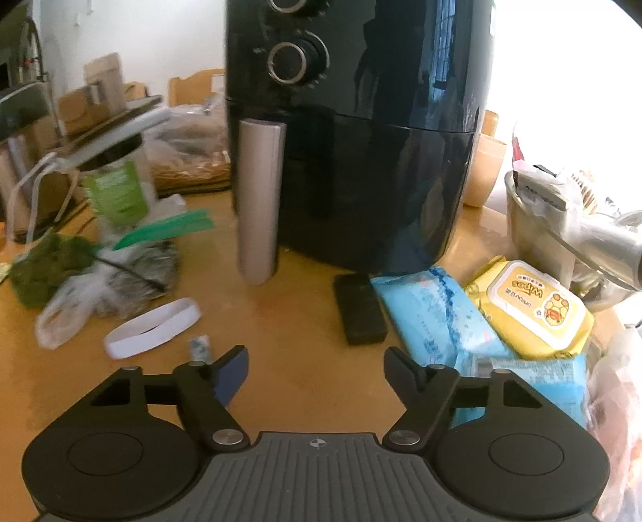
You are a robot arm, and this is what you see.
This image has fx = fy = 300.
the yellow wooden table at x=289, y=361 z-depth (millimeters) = 224
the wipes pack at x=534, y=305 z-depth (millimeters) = 218
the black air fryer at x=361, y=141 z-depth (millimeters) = 202
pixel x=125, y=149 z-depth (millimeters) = 280
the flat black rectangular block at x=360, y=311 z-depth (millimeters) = 250
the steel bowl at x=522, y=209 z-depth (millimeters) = 234
